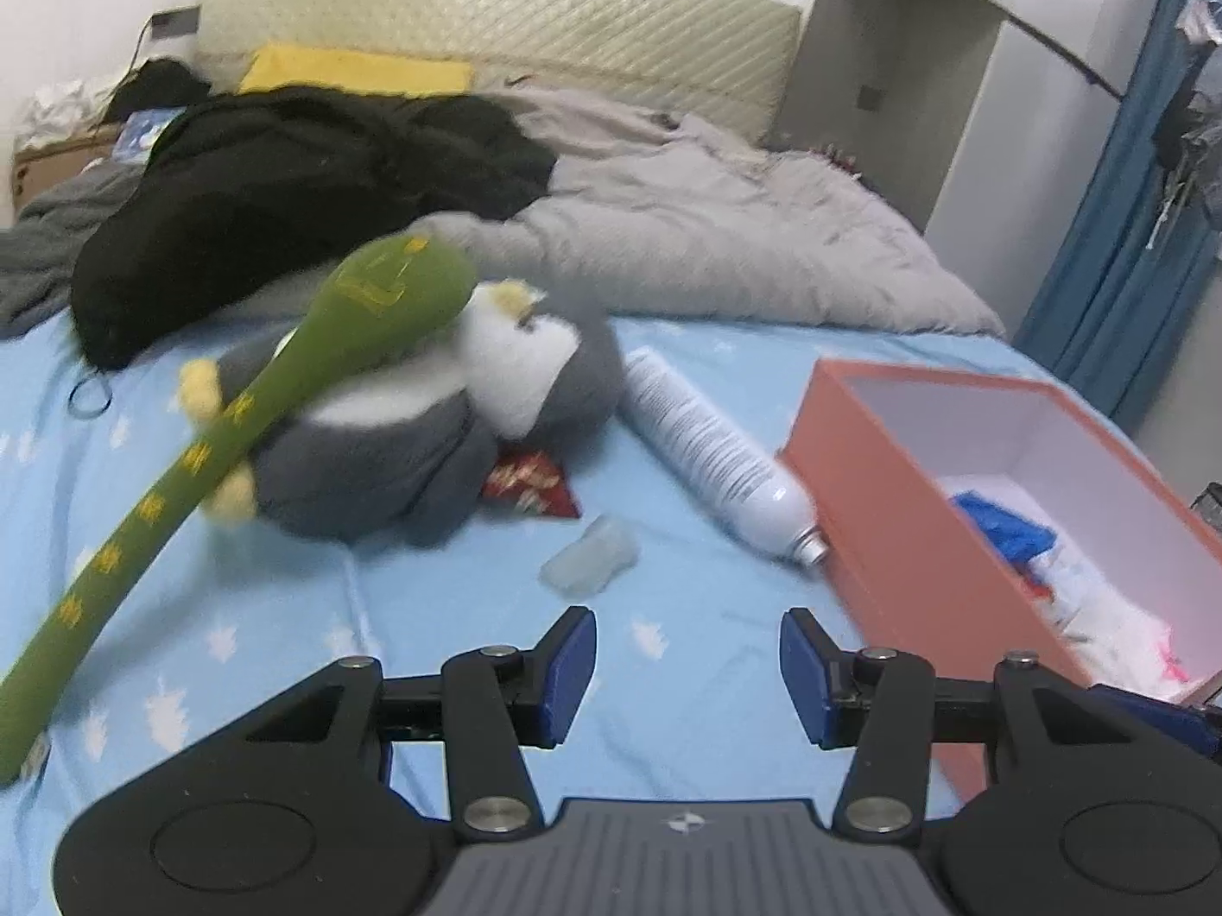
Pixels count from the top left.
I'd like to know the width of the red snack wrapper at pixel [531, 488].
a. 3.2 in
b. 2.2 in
b
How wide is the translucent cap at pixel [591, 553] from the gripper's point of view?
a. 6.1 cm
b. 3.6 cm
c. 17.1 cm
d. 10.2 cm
b
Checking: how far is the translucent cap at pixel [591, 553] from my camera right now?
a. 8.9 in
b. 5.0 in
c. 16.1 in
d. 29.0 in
c
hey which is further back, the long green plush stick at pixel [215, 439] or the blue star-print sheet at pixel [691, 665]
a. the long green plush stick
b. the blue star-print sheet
b
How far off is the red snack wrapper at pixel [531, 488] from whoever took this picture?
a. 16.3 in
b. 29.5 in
a
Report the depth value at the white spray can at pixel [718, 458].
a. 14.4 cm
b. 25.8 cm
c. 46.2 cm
c
